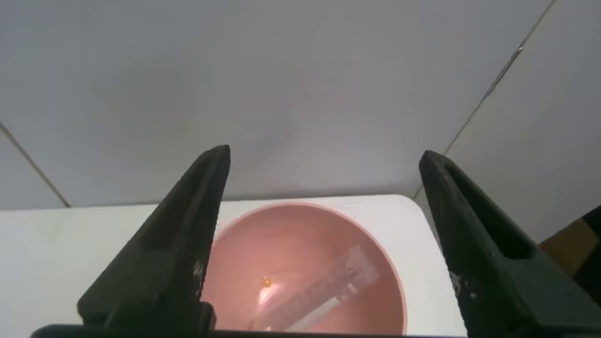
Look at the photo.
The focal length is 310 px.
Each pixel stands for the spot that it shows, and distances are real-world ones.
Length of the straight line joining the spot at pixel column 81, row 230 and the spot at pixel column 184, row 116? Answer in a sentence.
The spot at pixel column 81, row 230 and the spot at pixel column 184, row 116 sit about 6.3 inches from each other.
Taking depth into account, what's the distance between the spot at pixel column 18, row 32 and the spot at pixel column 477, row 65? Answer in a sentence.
Taking depth into account, the spot at pixel column 18, row 32 and the spot at pixel column 477, row 65 are 12.7 inches apart.
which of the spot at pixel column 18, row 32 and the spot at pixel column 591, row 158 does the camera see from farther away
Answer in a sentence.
Out of the spot at pixel column 18, row 32 and the spot at pixel column 591, row 158, the one further from the camera is the spot at pixel column 591, row 158.
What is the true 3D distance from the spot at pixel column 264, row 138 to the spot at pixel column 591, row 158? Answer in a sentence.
Measured in 3D, the distance from the spot at pixel column 264, row 138 to the spot at pixel column 591, row 158 is 17.2 inches.
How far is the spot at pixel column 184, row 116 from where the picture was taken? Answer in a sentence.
Looking through the camera, the spot at pixel column 184, row 116 is about 9.5 inches away.
